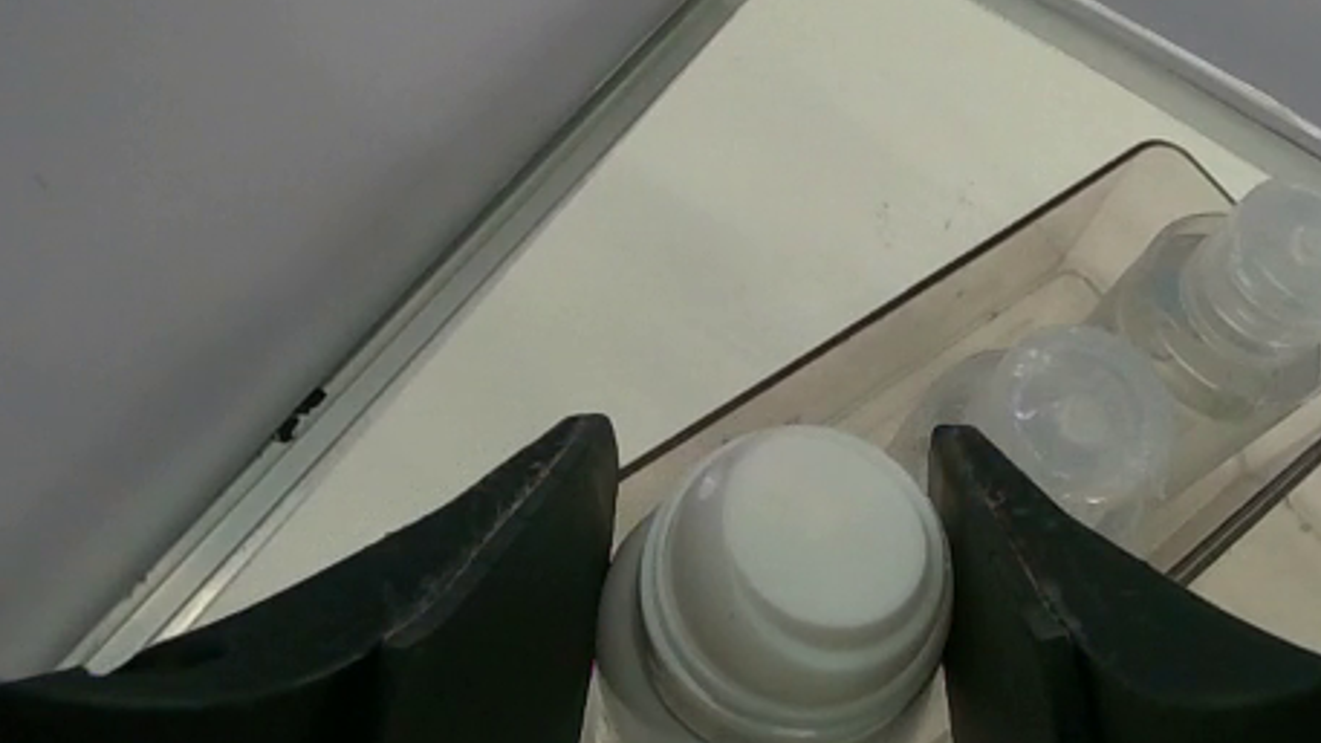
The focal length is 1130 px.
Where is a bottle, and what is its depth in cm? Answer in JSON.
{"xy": [773, 625], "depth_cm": 10.6}
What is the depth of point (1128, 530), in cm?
17.5
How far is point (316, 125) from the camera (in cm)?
24.0
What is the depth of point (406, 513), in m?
0.260
